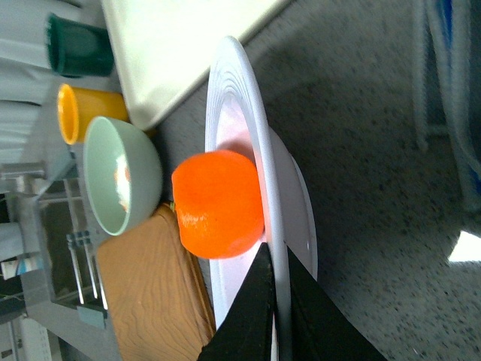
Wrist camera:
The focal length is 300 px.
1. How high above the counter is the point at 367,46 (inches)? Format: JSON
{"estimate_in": 0.0}
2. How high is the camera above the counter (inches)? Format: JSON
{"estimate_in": 6.8}
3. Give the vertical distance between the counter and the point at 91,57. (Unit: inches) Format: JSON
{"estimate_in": 1.1}
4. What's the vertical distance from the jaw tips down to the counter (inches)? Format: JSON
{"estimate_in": 3.9}
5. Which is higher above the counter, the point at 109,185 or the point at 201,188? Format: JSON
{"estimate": "point at 201,188"}
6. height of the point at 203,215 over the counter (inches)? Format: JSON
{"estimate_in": 3.3}
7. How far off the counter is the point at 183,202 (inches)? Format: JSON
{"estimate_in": 3.4}
